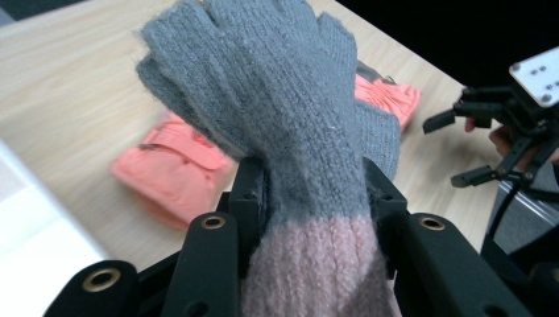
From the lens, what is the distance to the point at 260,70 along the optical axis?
0.086m

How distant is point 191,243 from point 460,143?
465mm

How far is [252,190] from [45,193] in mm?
271

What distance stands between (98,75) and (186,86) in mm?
316

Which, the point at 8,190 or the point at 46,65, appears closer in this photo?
the point at 8,190

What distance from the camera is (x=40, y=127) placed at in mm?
287

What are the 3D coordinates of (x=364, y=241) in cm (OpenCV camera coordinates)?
(2.2, 2.1, 7.3)

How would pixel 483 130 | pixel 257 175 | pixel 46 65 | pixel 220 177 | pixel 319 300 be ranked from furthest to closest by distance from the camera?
pixel 483 130 > pixel 46 65 > pixel 220 177 > pixel 257 175 > pixel 319 300

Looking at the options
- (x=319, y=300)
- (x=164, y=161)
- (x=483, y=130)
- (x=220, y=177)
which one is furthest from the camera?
(x=483, y=130)

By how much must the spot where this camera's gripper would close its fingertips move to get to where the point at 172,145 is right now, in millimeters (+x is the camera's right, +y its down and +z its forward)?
(-106, -19, 142)

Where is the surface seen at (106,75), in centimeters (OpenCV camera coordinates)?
(-20.6, -9.8, 33.7)

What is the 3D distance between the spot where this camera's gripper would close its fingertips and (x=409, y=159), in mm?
317

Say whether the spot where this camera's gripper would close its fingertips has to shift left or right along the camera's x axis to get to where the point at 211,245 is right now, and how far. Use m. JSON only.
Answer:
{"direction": "left", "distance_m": 0.025}

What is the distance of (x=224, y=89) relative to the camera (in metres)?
0.088

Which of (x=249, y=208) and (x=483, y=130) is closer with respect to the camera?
(x=249, y=208)

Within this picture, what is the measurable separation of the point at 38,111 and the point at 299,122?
33.4cm

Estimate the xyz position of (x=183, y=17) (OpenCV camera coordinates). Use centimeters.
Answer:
(-3.0, -4.4, 9.0)

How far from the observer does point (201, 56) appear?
0.089m

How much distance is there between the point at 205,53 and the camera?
0.089 m

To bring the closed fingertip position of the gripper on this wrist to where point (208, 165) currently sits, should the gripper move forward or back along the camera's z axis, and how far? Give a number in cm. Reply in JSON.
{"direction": "forward", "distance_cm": 15.1}

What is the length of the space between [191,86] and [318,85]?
0.129 feet

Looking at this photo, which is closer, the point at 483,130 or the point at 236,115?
the point at 236,115

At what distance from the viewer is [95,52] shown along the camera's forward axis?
0.351 metres

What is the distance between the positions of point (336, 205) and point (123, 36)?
0.409 m

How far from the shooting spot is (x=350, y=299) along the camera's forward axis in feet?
0.224

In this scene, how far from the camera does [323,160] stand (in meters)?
0.081

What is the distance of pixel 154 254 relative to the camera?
253 mm
